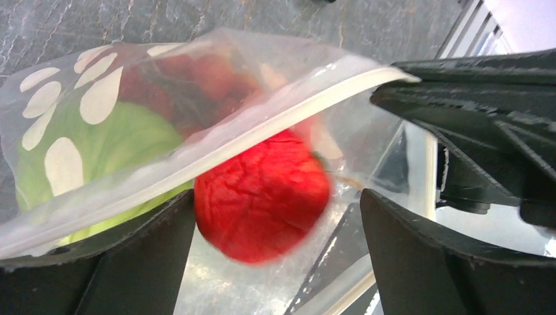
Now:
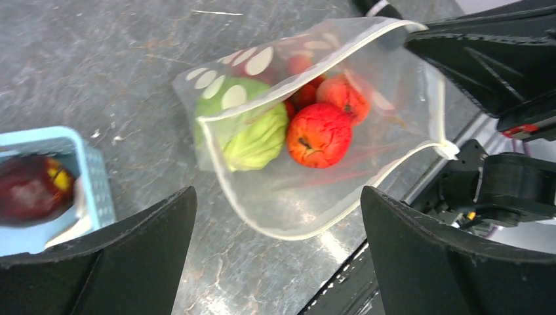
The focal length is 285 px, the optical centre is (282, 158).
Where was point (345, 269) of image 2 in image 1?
[310, 279]
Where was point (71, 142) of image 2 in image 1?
out of view
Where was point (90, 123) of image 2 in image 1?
out of view
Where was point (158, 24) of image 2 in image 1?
out of view
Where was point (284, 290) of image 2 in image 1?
out of view
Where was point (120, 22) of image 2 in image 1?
out of view
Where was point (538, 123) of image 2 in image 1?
moved
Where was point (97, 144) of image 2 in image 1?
out of view
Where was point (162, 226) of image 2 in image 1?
on the gripper
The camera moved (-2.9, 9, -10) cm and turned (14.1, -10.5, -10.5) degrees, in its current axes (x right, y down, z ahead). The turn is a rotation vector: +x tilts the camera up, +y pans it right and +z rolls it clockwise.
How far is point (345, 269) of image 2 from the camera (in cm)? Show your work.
Match in image 1: (310, 279)
Lens distortion: small
With the camera's turn undone = (310, 279) rotated by (-14.1, 10.5, 10.5) degrees = (339, 388)
Shift in y = 388 - 269 = 119 px
Pixels from centre = 388 - 158 = 230 px
Depth = (focal length × move down - pixels from centre × move ahead) / shift = (285 × 9 - 230 × (-10)) / 119 = (2565 - (-2300)) / 119 = 4865 / 119 = 40.9 cm
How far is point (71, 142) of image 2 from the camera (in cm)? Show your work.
Match in image 1: out of view, so can't triangulate
Depth ≈ 28.6 cm
